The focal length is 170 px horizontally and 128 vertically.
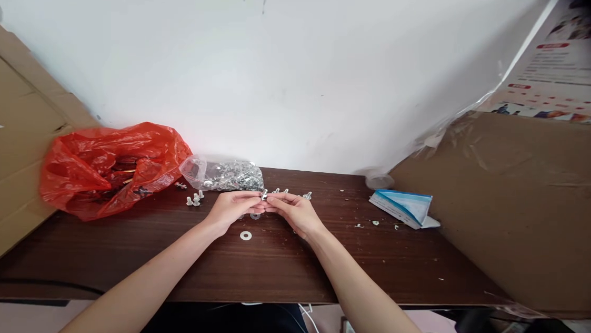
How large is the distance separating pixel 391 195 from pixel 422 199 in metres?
0.053

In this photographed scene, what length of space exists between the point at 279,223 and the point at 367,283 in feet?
0.543

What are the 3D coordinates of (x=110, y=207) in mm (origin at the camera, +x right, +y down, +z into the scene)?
(-320, 94, 218)

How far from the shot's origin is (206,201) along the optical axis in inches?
12.87

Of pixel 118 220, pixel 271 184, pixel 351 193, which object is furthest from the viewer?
pixel 351 193

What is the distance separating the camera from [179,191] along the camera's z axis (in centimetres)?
32.7

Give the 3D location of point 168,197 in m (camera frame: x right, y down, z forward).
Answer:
(-0.271, 0.086, 0.305)

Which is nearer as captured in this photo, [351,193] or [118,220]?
[118,220]

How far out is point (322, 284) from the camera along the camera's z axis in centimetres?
26.2

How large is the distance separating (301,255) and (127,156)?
52.6cm

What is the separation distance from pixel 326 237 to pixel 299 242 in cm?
7.1

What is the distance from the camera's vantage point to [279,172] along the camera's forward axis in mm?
512

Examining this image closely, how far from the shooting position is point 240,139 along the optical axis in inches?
20.48

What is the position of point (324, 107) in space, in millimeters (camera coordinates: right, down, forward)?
(62, -189, 468)

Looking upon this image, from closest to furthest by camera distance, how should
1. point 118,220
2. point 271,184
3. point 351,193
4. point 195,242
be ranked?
point 195,242
point 118,220
point 271,184
point 351,193

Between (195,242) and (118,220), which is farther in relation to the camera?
(118,220)

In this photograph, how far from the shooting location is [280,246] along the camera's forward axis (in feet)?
0.958

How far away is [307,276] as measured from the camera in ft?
0.865

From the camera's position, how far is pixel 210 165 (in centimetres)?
41.2

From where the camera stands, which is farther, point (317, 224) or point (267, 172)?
point (267, 172)

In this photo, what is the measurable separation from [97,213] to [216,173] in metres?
0.257

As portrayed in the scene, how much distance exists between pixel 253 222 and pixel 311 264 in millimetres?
134

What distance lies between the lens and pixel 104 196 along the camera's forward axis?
0.257 meters
